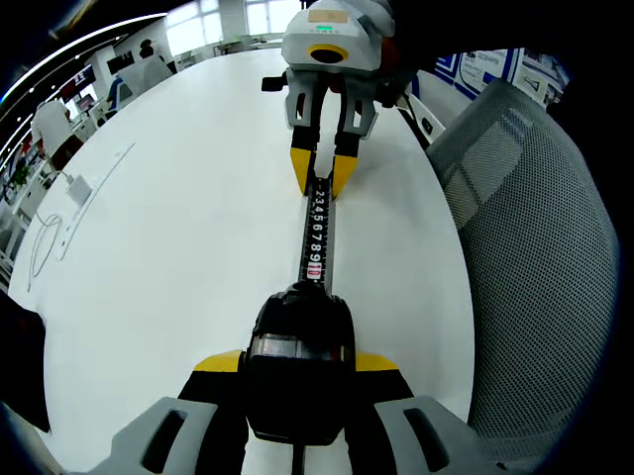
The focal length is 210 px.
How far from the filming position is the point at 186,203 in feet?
0.69

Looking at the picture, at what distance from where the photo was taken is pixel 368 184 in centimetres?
22.4

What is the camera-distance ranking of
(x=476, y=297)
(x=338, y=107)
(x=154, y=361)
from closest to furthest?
(x=154, y=361), (x=476, y=297), (x=338, y=107)

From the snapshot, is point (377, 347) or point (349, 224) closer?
point (377, 347)

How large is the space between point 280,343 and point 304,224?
5.29 inches

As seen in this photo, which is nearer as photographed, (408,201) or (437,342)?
(437,342)

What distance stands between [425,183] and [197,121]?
41.3 cm

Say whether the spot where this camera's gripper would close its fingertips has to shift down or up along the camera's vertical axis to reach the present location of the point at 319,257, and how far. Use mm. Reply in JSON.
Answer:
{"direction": "up", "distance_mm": 53}

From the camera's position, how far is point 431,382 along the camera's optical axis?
126 mm

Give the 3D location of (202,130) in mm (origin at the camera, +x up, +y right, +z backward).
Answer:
(213, -181, -296)

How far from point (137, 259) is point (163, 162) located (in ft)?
0.56

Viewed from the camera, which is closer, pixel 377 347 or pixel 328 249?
pixel 377 347

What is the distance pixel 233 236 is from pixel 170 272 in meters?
0.07

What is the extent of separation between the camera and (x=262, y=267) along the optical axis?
0.17 metres

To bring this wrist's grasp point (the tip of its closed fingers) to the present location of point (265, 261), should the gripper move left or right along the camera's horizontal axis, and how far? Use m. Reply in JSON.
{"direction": "left", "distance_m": 0.037}

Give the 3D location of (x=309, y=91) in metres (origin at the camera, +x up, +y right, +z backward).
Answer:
(0.146, 0.004, -0.153)

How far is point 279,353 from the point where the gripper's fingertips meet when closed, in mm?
47

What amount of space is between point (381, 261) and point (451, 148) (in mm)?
231

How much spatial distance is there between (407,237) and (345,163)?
93 mm

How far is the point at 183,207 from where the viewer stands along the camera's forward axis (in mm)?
207

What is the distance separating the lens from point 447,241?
19.0 centimetres

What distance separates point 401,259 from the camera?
180 millimetres

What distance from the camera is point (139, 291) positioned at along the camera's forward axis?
15.8 centimetres

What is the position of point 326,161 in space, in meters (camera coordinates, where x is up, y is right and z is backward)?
(0.109, 0.025, -0.242)

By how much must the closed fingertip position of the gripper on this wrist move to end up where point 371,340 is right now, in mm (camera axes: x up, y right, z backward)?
(-11, 47, -30)

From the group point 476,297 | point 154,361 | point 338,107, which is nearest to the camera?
point 154,361

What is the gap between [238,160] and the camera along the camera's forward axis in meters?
0.24
